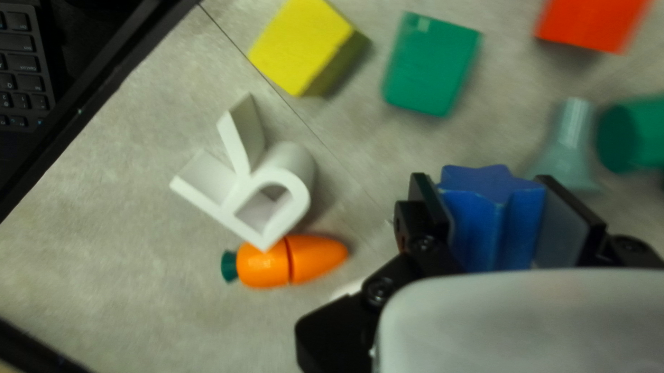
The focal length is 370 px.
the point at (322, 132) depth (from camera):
0.22 m
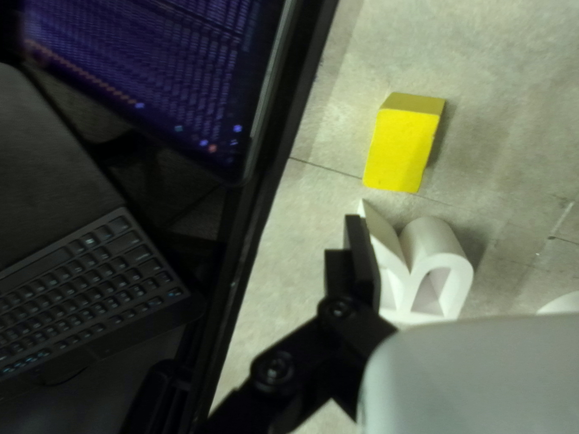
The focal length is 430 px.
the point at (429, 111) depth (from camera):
0.20 m
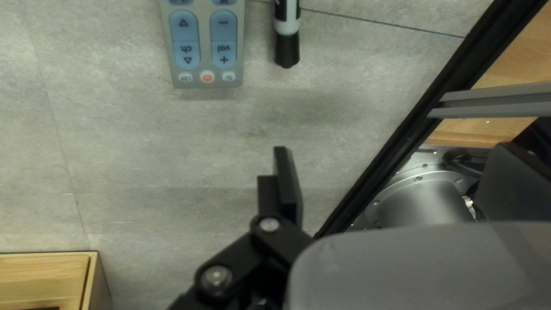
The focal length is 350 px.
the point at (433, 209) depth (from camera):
0.38 m
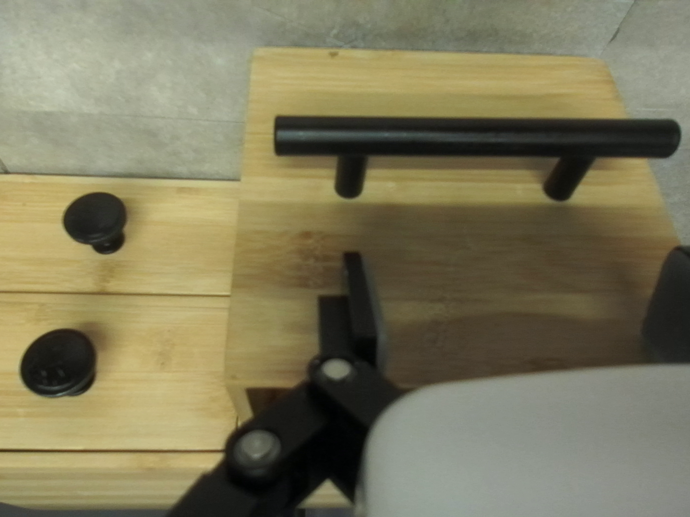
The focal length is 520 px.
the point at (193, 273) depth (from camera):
0.27 m
